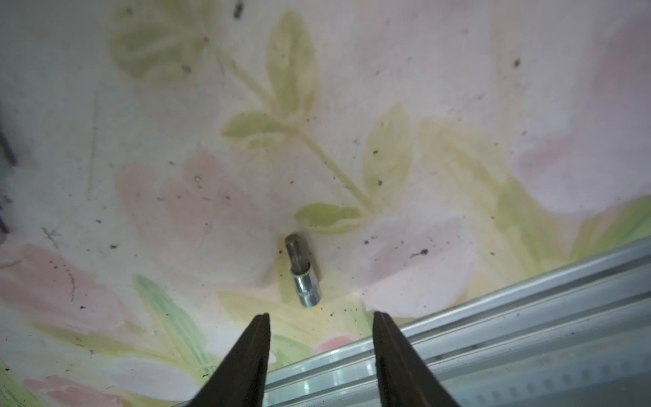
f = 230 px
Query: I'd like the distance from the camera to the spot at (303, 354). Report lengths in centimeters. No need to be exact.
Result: approx. 14 centimeters
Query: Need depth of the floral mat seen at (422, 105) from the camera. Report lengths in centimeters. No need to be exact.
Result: approx. 7 centimeters
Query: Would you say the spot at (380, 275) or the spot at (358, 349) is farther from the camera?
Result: the spot at (358, 349)
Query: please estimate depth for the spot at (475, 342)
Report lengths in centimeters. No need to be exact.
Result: approx. 14 centimeters
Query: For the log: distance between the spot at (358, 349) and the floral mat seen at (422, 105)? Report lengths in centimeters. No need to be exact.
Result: approx. 13 centimeters
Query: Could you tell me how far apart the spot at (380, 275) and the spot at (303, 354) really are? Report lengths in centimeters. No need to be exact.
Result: approx. 8 centimeters
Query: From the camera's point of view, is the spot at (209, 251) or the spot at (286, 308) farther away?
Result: the spot at (286, 308)
